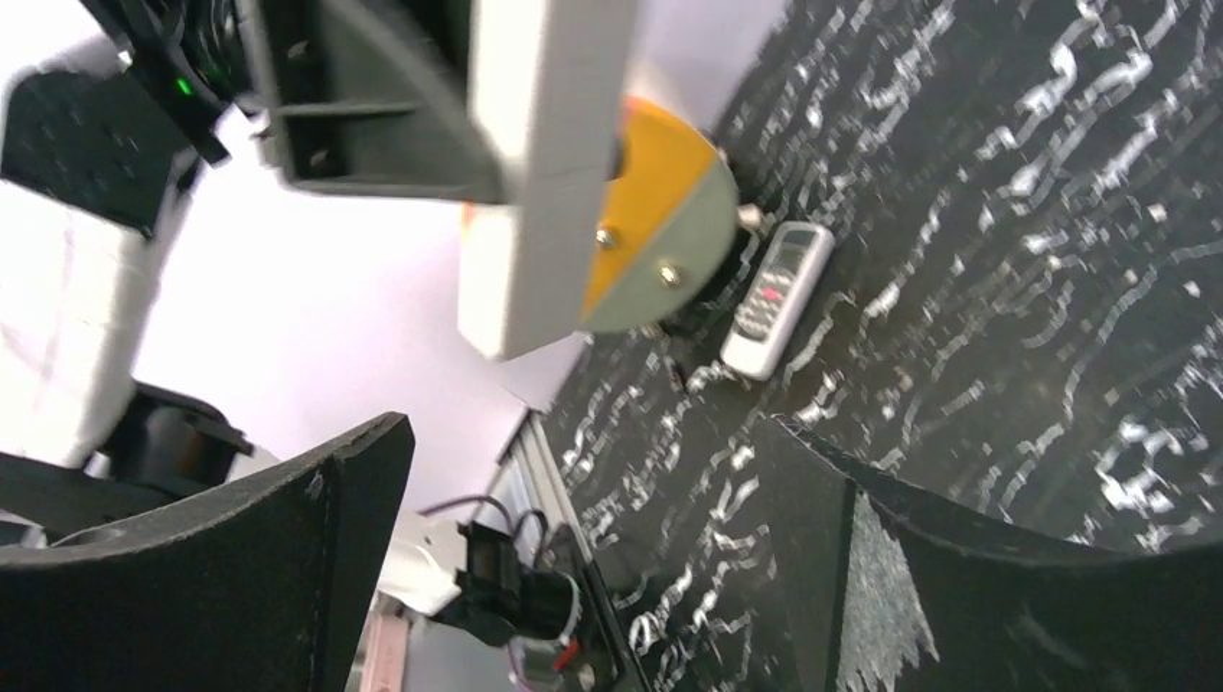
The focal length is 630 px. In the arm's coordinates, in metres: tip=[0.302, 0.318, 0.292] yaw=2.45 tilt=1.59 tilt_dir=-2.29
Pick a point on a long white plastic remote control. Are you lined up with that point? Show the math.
Long white plastic remote control: pixel (801, 248)
Going straight down, the gripper lands at: (1098, 636)
Offset right in the image ≈ -0.063 m
Offset up in the image ≈ 0.315 m
Image right, in the arm's axes = (cos(yaw), sin(yaw)) = (cos(2.45), sin(2.45)) = (-0.770, 0.638)
Image up, in the arm's axes = (-sin(yaw), cos(yaw)) = (-0.638, -0.770)
Move = offset right · image right + offset up · image up = -0.063 · (-0.770, 0.638) + 0.315 · (-0.638, -0.770) = (-0.152, -0.283) m
New position = tip + move = (0.302, 0.318) + (-0.152, -0.283) = (0.150, 0.035) m
Distance to move = √((-0.152)² + (-0.283)²) = 0.321 m
Lined up (within 0.02 m)? 0.321 ≥ 0.02, so no
